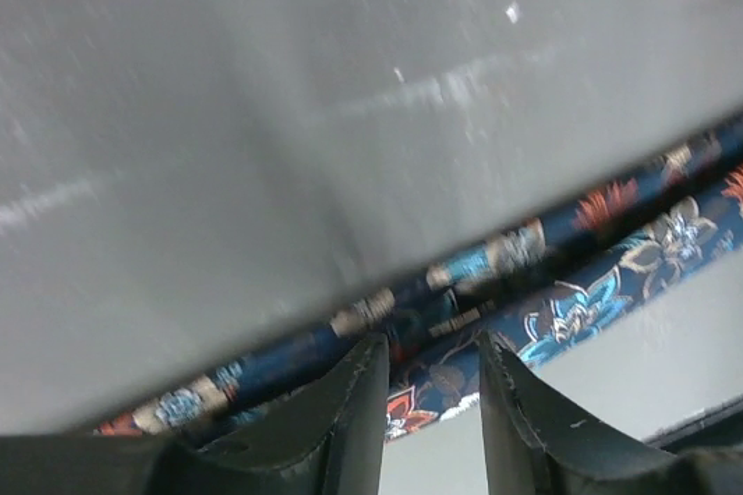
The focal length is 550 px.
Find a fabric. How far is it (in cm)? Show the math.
Position in the image: (431, 314)
Endpoints: (482, 242), (541, 362)
Span in pixels = √((541 - 482)² + (362 - 242)²) = 134 px
True span ≈ 4.0 cm
Distance from the camera = focal length × true span / span in pixels = 550 × 4.0 / 134 = 16.4 cm
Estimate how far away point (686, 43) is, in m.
0.145
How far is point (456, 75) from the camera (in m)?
0.129
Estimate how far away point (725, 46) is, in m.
0.150
